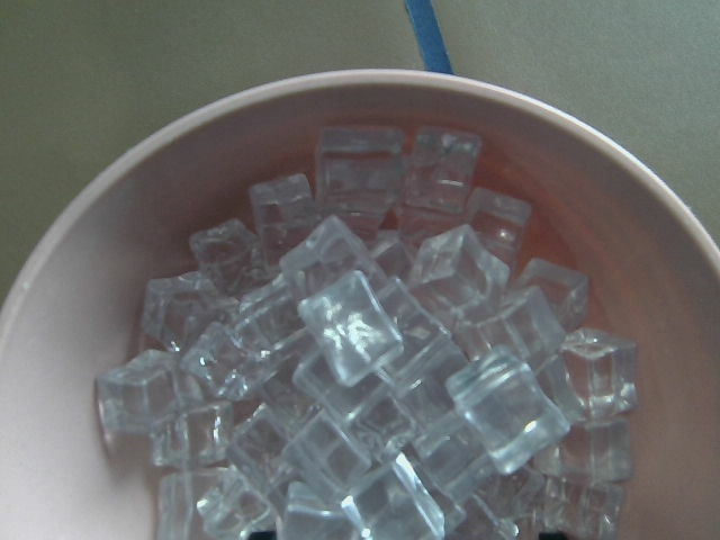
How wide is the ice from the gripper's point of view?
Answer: 1 inch
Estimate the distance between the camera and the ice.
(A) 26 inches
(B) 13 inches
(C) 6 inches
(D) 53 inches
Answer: C
